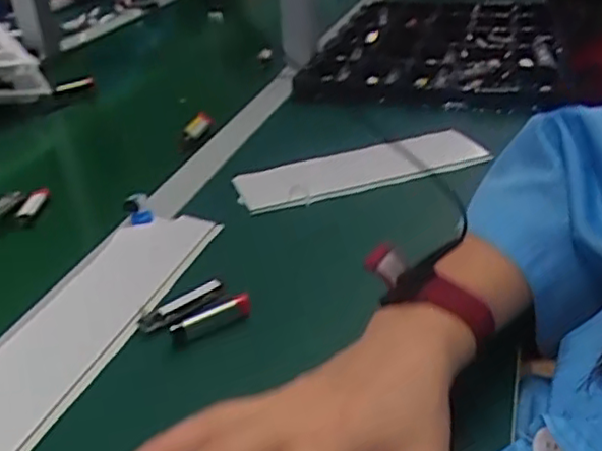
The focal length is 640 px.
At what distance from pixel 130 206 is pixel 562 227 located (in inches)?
13.90

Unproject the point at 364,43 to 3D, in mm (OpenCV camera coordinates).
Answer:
(89, -257, 899)

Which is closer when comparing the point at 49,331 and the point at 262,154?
the point at 49,331

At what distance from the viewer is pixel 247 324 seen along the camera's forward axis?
44.3cm

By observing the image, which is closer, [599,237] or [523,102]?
[599,237]

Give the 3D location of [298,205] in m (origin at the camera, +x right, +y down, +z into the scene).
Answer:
(-0.002, -0.018, 0.566)

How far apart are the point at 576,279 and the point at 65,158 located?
0.801m

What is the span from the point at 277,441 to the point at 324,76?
60.5 centimetres

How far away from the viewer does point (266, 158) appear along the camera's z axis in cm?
64.1

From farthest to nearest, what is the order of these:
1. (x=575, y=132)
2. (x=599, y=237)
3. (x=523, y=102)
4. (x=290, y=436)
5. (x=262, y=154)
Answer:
(x=523, y=102) > (x=262, y=154) > (x=575, y=132) > (x=599, y=237) > (x=290, y=436)

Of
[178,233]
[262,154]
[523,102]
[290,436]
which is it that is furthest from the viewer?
[523,102]

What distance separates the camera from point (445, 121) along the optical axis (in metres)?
0.685

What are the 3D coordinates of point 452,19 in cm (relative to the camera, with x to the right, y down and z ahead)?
(22.9, -31.3, 97.1)

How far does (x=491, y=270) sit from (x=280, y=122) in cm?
41.3

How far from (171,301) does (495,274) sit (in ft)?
0.729

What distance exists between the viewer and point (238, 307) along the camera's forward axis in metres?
0.435

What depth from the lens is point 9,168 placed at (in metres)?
0.918

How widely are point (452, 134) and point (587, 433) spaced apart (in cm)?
48.6

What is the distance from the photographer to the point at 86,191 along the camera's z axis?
1136mm

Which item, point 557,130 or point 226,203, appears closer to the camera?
point 557,130

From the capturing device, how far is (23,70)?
854mm

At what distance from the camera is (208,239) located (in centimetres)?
53.0

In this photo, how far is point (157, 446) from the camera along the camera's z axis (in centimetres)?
27.5
